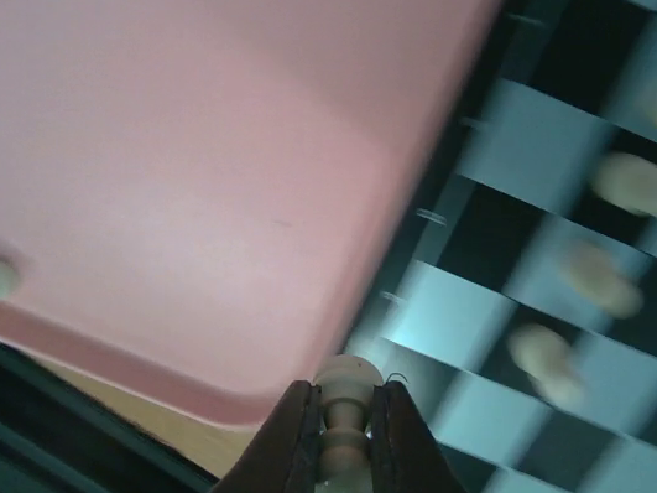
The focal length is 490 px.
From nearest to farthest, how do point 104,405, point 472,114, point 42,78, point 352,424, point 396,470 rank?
1. point 396,470
2. point 352,424
3. point 472,114
4. point 42,78
5. point 104,405

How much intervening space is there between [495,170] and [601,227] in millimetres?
39

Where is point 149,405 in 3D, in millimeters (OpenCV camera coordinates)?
(-78, 69, 214)

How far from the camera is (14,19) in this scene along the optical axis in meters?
0.168

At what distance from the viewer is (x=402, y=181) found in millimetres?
162

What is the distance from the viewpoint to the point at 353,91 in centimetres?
16.2

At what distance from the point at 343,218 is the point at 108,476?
0.174m

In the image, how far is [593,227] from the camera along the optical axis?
0.501ft

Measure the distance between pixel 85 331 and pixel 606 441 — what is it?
8.20 inches

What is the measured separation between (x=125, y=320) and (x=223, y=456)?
2.96 inches

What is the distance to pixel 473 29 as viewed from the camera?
0.474 feet

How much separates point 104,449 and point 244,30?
0.669 ft

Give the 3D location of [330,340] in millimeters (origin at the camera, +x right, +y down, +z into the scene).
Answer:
(1, 34, 180)

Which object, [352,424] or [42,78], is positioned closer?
[352,424]

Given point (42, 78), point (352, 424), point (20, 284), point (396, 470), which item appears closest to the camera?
point (396, 470)

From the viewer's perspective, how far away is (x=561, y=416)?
0.572 ft

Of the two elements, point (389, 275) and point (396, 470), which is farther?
point (389, 275)

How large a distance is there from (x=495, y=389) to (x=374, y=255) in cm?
6.7

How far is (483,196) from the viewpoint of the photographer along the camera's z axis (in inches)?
6.07

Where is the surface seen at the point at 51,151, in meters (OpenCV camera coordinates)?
(-0.103, -0.035, 0.181)

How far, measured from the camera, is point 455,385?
0.176m

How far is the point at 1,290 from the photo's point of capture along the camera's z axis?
0.194 metres

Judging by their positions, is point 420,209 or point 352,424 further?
point 420,209
